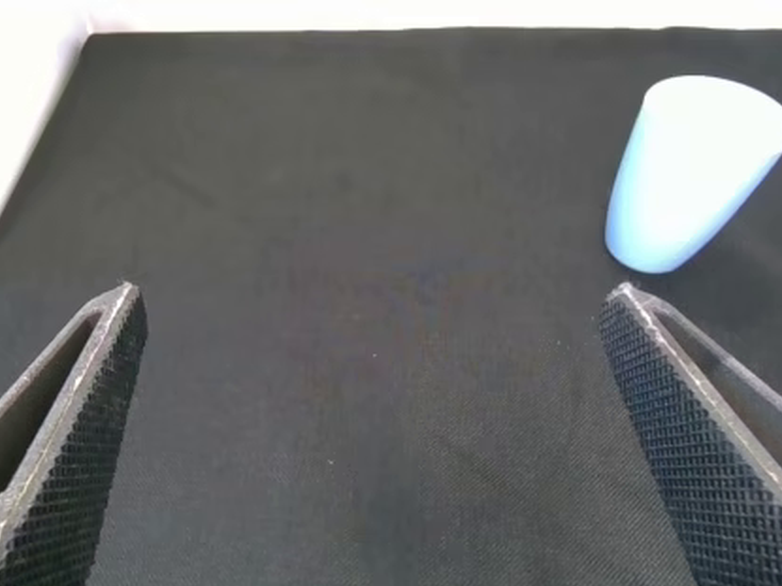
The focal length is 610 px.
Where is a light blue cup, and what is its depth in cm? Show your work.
Location: (715, 130)
Endpoints: (633, 130), (733, 210)
Span in pixels = √((733 − 633)² + (210 − 130)²) = 128 px
Actual span ≈ 7.2 cm
Depth = focal length × actual span ÷ span in pixels = 610 × 7.2 ÷ 128 = 34.3 cm
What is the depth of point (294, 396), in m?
0.347
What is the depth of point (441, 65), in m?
0.577
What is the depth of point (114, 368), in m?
0.106
